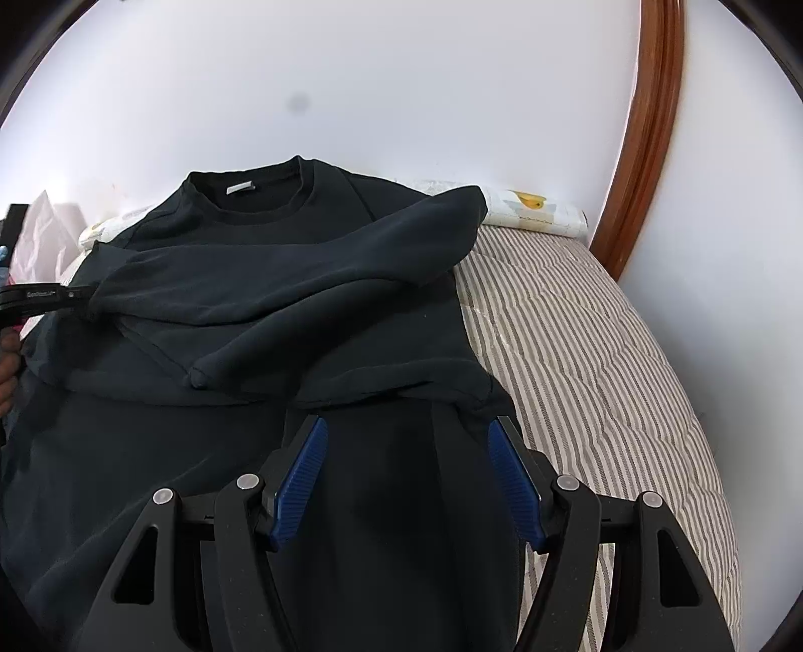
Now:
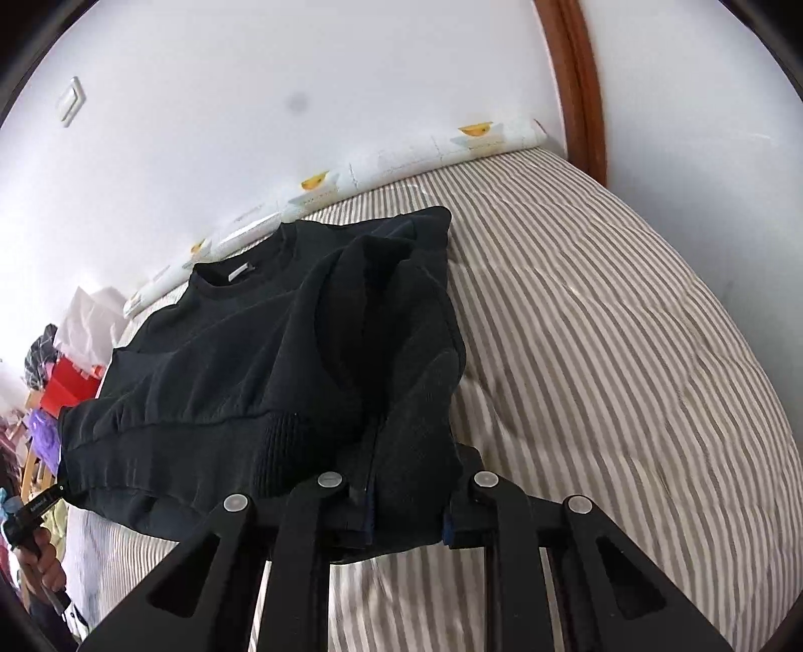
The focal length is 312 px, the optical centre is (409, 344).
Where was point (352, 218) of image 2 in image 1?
hidden
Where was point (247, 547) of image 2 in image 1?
on the gripper
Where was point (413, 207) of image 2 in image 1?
hidden
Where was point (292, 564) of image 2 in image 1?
on the gripper
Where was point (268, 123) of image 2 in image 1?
[328, 92]
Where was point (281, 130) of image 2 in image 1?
[338, 106]
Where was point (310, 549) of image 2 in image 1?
on the gripper
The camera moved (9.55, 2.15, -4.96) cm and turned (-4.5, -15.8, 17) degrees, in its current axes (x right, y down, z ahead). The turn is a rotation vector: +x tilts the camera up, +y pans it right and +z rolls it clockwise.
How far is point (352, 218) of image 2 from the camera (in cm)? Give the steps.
In image 1: hidden, so can't triangulate
Depth by eye ≈ 35.3 cm
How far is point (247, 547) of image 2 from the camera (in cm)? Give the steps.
In image 1: it moves with the camera, so can't triangulate
Depth by eye ≈ 5.5 cm
